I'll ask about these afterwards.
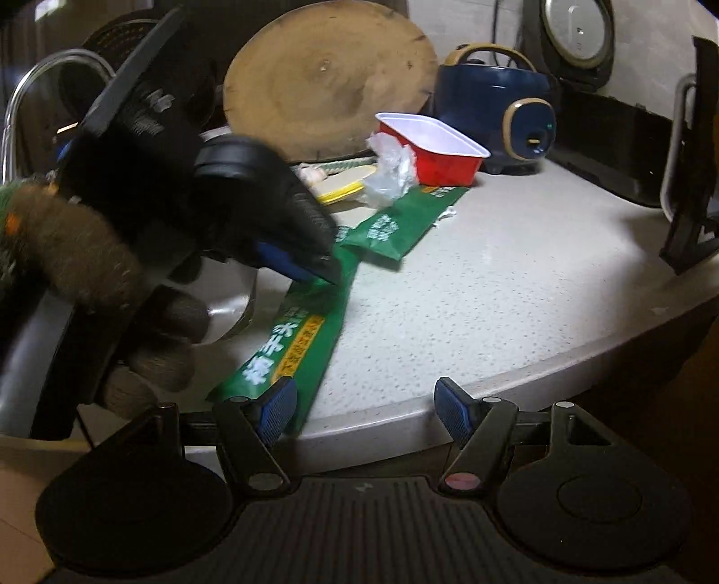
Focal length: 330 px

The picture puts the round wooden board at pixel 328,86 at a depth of 0.49 m.
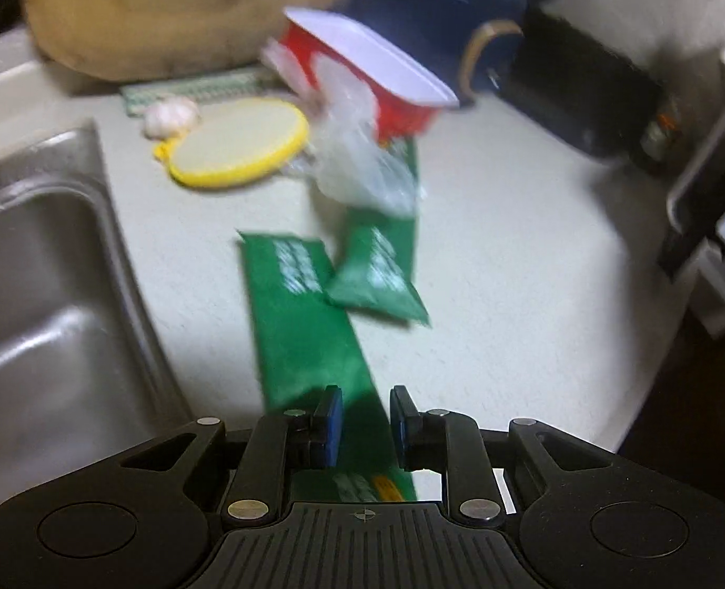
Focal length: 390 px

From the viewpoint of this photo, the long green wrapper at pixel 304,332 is 0.19 m away.
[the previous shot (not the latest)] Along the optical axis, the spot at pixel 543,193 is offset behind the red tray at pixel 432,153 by 0.06 m.
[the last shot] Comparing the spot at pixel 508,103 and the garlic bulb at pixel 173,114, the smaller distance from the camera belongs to the garlic bulb at pixel 173,114.
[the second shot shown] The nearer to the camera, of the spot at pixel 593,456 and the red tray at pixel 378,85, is the spot at pixel 593,456.
